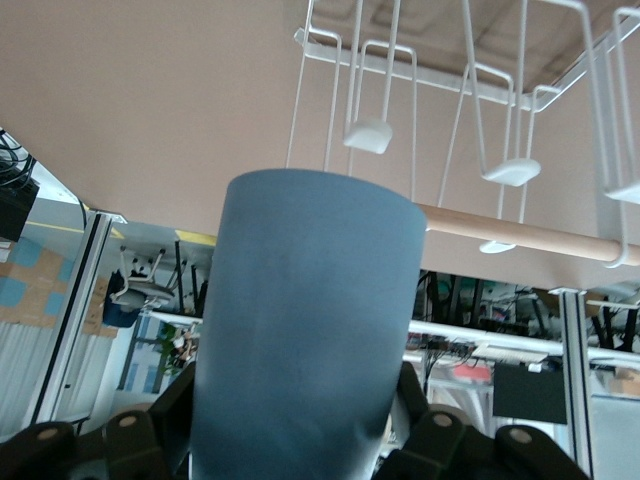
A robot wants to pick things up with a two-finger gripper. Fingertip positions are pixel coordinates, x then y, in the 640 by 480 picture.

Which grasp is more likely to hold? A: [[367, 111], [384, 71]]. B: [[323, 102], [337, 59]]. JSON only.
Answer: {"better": "A", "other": "slips"}

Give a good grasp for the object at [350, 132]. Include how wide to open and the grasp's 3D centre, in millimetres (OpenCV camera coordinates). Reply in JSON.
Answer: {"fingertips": [[361, 114], [386, 64]], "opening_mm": 39, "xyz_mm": [25, -78, 198]}

